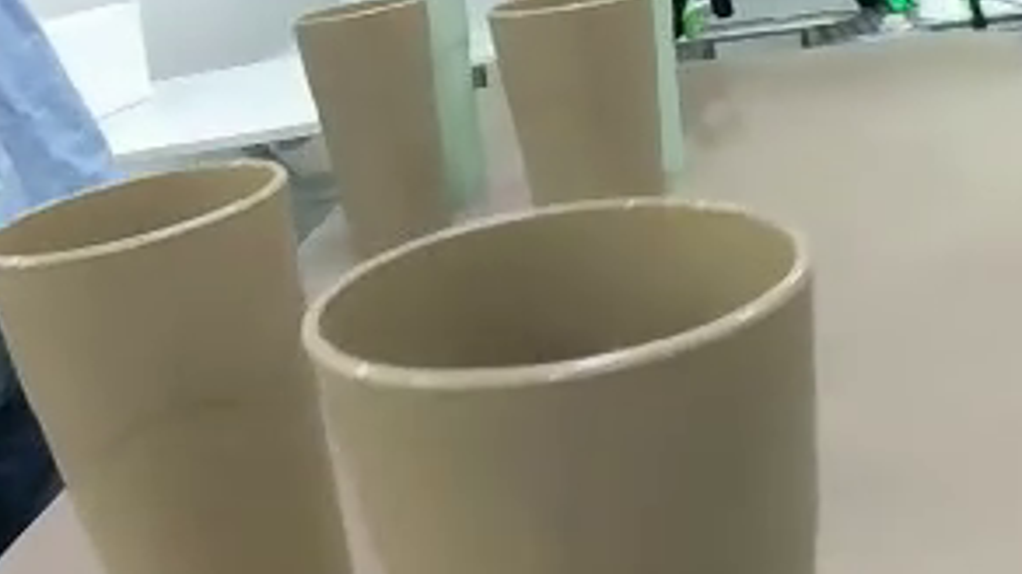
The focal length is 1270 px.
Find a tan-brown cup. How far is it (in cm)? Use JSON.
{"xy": [565, 393], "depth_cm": 18.5}
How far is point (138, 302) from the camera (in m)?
0.297
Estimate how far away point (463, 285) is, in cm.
25.7
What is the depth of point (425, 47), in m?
0.799
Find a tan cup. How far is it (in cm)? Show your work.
Position in the image: (572, 50)
Opposite edges: (510, 103), (656, 88)
Size in pixels = √((656 - 510)² + (103 - 88)²) = 147 px
True size ≈ 7.5 cm
Distance from the camera = focal length · true size / size in pixels = 1270 · 7.5 / 147 = 64.8 cm
